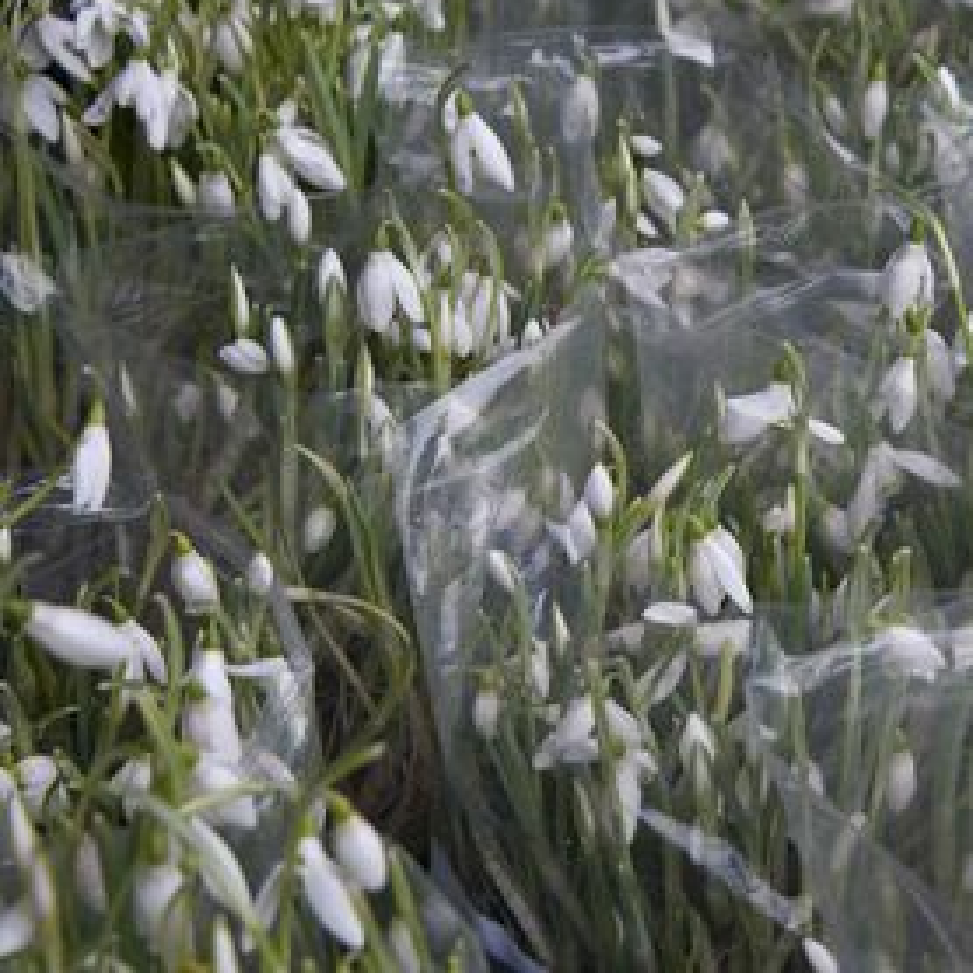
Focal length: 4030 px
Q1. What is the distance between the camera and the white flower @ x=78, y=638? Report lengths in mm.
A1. It's roughly 765 millimetres from the lens.

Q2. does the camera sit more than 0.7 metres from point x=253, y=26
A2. yep

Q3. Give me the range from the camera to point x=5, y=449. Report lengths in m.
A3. Estimated at 0.97 metres.

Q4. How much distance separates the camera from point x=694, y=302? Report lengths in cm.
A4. 91 centimetres, roughly.

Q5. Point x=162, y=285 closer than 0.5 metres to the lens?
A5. nope

